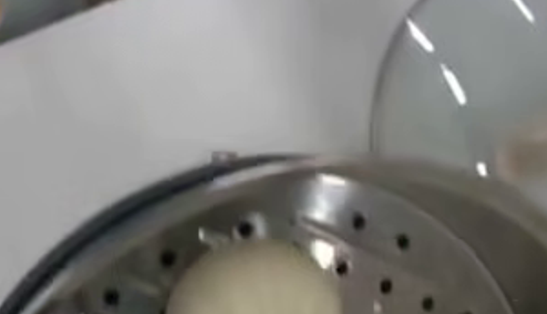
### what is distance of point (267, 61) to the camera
Approximately 42.4 centimetres

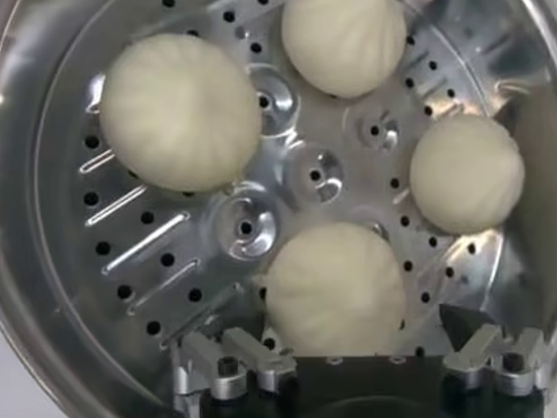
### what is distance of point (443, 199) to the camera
Approximately 24.7 centimetres

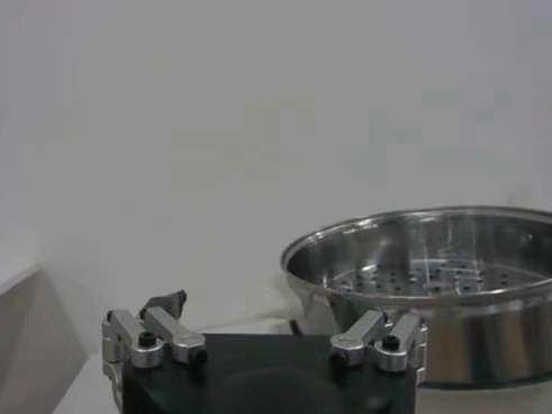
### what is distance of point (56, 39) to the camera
Approximately 64.8 centimetres

